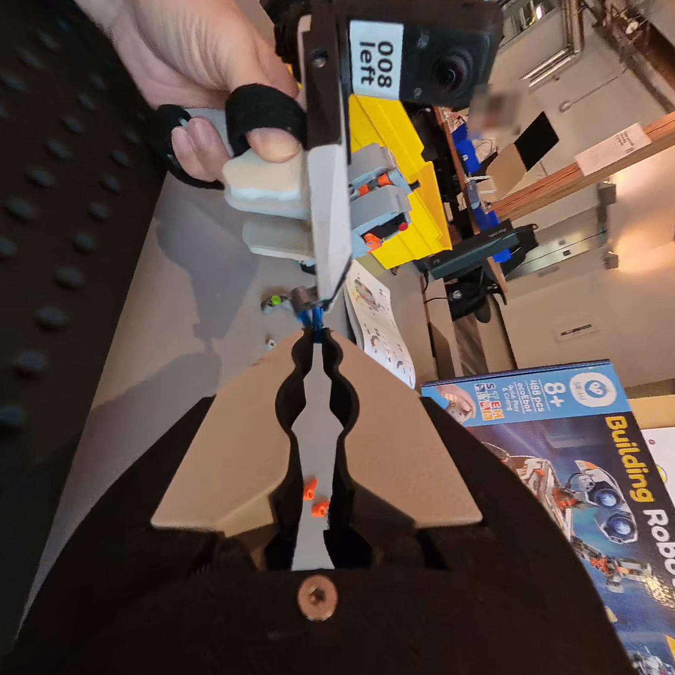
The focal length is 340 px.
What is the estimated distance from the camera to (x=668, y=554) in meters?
0.325

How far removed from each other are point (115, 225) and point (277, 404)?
0.151 metres

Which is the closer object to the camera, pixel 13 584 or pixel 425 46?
pixel 13 584

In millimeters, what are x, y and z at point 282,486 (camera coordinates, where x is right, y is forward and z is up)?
(-12, 68, -32)

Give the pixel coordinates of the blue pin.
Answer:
(315, 322)

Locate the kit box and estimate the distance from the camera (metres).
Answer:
(576, 504), 0.358 metres

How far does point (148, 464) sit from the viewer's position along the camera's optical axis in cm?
7.2

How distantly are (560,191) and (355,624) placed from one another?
4.020 meters

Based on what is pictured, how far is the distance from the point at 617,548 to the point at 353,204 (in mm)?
418

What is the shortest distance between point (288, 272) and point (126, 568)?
295 mm

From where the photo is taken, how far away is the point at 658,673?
0.947 feet

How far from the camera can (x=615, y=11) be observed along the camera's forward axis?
5020mm

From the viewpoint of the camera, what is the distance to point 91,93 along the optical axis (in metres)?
0.193

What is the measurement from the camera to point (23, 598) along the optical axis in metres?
0.102

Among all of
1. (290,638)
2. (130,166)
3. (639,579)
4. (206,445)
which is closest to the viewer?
(290,638)

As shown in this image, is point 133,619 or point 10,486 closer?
point 133,619

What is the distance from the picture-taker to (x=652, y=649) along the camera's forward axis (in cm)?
29.6

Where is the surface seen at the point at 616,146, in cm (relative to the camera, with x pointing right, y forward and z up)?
(230.2, 305.9, 156.1)

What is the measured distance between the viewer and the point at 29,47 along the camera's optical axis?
172 millimetres
